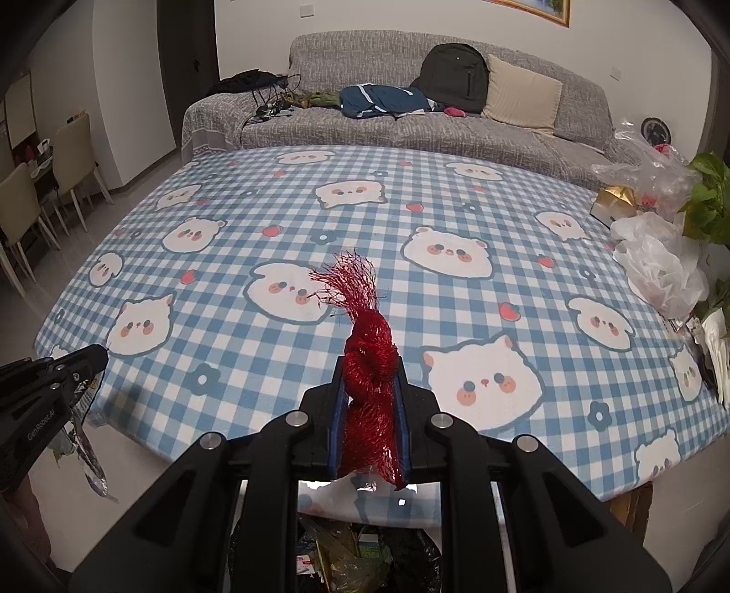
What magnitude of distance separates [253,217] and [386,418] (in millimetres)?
341

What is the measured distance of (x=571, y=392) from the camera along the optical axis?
19.1 centimetres

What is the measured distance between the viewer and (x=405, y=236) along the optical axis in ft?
1.057

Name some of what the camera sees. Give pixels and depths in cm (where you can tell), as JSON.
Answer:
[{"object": "worktop", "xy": [449, 194], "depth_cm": 40.1}, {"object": "black-lined trash bin", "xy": [356, 556]}, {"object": "knotted red mesh bag", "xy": [368, 360]}, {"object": "gold box", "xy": [613, 203]}]

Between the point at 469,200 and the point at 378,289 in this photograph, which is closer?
the point at 378,289

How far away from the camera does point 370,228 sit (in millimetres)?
331

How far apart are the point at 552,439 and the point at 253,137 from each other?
121.4 centimetres

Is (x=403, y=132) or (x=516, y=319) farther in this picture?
(x=403, y=132)

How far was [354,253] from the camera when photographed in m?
0.300

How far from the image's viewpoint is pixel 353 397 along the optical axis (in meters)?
0.100

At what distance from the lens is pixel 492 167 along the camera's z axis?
0.503 meters

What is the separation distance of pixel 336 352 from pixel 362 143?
89.4 cm

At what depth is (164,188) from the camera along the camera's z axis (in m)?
0.455

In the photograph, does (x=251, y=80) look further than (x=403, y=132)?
Yes

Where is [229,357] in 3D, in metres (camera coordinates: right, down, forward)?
(-0.120, 0.051, 0.211)

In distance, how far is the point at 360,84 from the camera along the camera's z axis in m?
1.160

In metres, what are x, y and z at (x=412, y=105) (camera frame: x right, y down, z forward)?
(0.177, -0.842, 1.019)

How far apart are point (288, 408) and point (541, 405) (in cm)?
19.8
